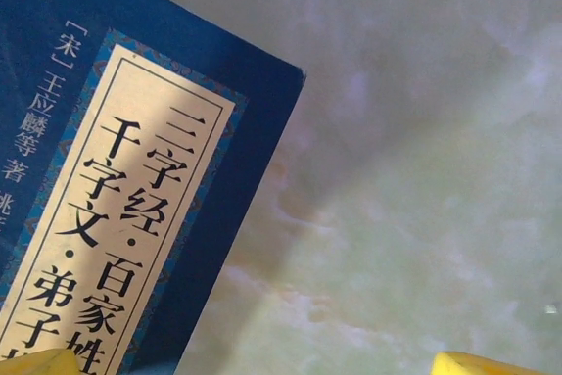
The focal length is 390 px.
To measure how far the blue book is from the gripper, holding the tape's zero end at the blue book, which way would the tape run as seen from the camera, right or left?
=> right
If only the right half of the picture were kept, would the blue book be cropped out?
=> yes
